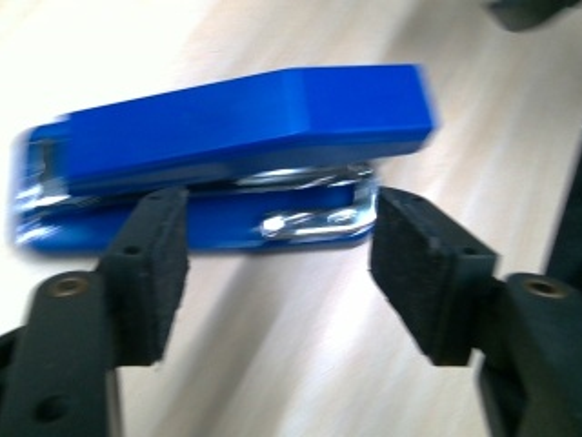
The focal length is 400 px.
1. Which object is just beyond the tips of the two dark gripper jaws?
The blue stapler
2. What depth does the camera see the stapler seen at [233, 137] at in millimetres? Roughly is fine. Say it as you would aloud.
One hundred six millimetres
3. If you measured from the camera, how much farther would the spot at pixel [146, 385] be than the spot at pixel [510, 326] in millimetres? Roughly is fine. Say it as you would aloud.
Fifty-six millimetres
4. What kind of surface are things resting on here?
It is a light-coloured surface with a wood-grain look.
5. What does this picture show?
A blue stapler with shiny metal parts sits on a pale wood-grain surface, with the dark jaws of a gripper in front of it.
